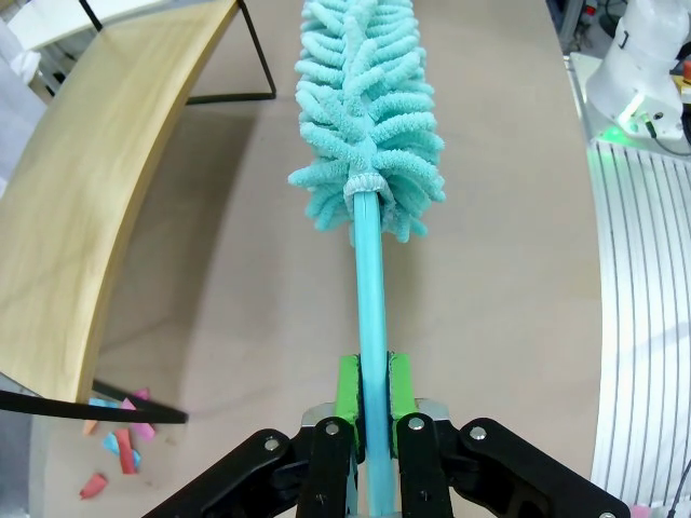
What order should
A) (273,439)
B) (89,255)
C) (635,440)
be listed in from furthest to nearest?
(635,440), (89,255), (273,439)

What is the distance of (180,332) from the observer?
14.78 inches

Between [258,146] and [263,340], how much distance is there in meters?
0.233

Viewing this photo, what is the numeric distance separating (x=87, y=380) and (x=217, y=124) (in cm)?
36.9

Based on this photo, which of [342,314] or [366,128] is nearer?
[366,128]

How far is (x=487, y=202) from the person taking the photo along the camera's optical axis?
388 millimetres

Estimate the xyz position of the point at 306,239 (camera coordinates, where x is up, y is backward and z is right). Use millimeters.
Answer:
(27, -396, -44)

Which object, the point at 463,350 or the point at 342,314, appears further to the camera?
the point at 342,314

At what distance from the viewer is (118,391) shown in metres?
0.360

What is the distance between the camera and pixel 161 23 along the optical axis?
1.074 feet

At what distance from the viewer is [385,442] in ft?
0.435

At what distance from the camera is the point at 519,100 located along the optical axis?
43.4 centimetres

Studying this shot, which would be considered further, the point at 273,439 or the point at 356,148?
the point at 356,148

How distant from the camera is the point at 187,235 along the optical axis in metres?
0.416

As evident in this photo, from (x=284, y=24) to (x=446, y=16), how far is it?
0.835ft

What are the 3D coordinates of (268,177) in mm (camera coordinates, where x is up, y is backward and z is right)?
(100, -429, -91)

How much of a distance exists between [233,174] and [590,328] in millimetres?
420

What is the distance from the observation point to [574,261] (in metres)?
0.354

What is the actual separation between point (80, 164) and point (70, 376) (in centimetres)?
17.4

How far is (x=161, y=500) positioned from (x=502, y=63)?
66.9cm

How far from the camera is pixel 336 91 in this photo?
16.2 cm

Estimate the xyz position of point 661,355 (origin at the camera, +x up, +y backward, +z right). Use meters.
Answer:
(-0.130, -0.429, 0.452)

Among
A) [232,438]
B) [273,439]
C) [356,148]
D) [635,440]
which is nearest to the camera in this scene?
[273,439]
